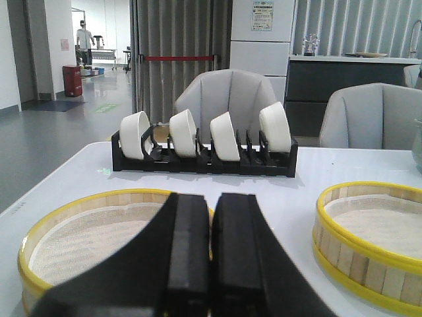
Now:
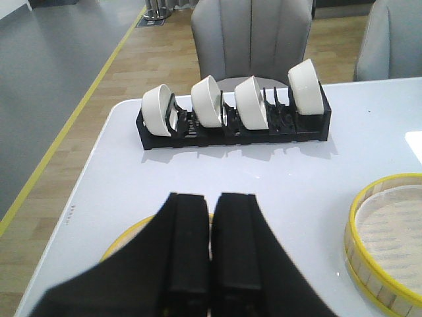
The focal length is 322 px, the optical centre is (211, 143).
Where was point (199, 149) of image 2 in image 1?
[170, 174]
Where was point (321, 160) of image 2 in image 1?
[289, 189]
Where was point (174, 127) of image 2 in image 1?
[148, 153]
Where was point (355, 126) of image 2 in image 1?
[320, 171]
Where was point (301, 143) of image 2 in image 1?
[270, 177]
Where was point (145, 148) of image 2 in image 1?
[114, 170]
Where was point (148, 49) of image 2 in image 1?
hidden
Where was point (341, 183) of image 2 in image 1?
[309, 205]
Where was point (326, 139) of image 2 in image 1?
[293, 175]
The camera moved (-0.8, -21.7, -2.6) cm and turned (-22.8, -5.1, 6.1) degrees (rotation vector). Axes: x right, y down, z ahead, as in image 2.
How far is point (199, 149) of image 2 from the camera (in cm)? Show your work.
Match in image 1: (170, 174)
Lens distortion: small
Corrected for the turn = (170, 174) rotated by (22.8, 5.1, -6.1) degrees = (195, 46)
Disparity in y = 46 − 149 = -103 px
Pixels from centre = 46 − 143 = -97 px
Depth = (focal length × move down − pixels from centre × move ahead) / disparity = (322 × (-21.7) − (-97) × (-2.6)) / (-103) = (-6987.4 − 252.2) / (-103) = -7239.6 / (-103) = 70.3 cm
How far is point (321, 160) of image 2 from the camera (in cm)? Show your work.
Match in image 1: (289, 189)
Lens distortion: small
Corrected for the turn = (289, 189) rotated by (22.8, 5.1, -6.1) degrees = (321, 47)
Disparity in y = 47 − 160 = -113 px
Pixels from centre = 47 − 143 = -96 px
Depth = (focal length × move down − pixels from centre × move ahead) / disparity = (322 × (-21.7) − (-96) × (-2.6)) / (-113) = (-6987.4 − 249.6) / (-113) = -7237 / (-113) = 64.0 cm
